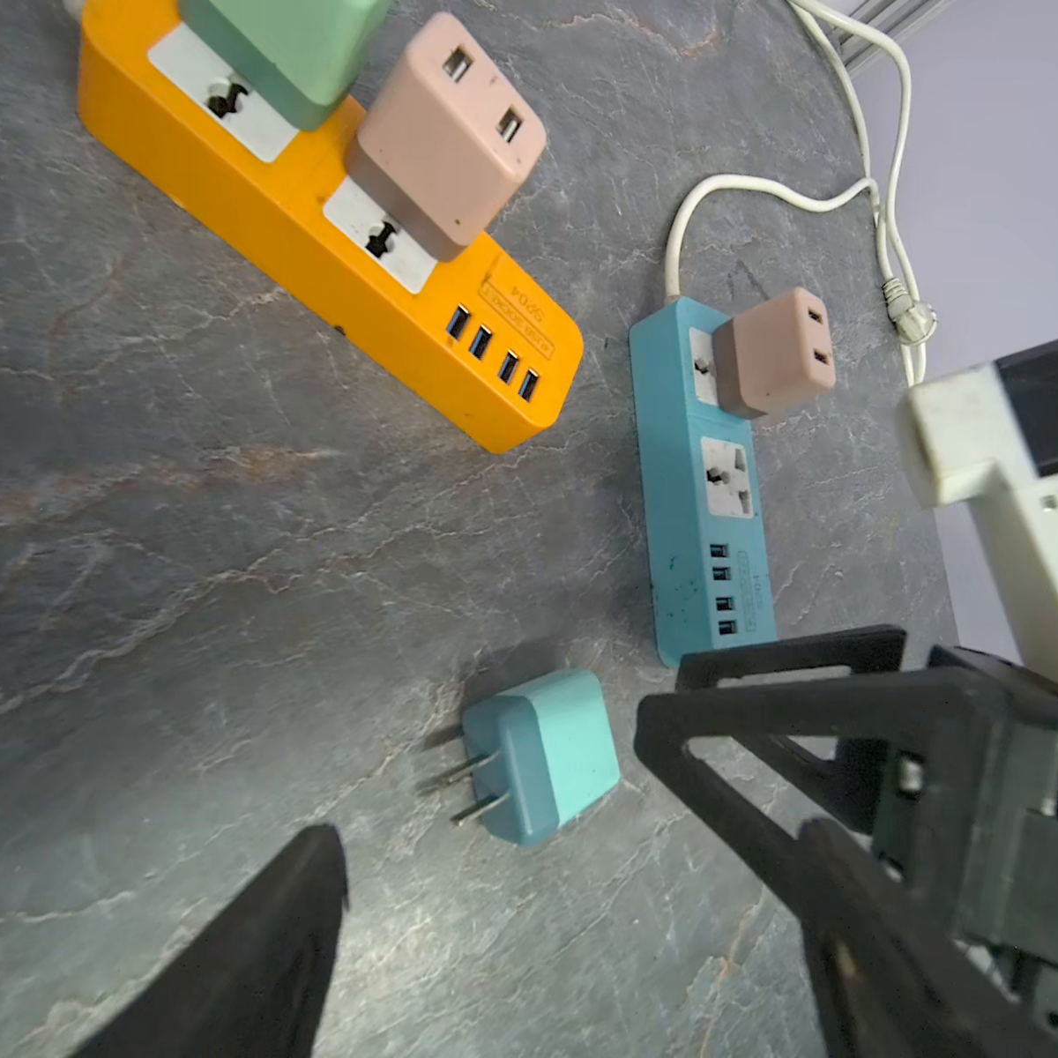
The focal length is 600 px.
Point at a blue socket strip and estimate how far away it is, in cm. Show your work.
Pixel: (672, 567)
Edges: (642, 484), (755, 472)
Size in pixels = sqrt((755 - 642)^2 + (484 - 472)^2) = 114 px
Physical size ≈ 5.5 cm
Distance = focal length * physical size / size in pixels = 600 * 5.5 / 114 = 28.9 cm
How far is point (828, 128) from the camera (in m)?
0.508
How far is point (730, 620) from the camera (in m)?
0.260
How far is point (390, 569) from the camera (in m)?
0.199
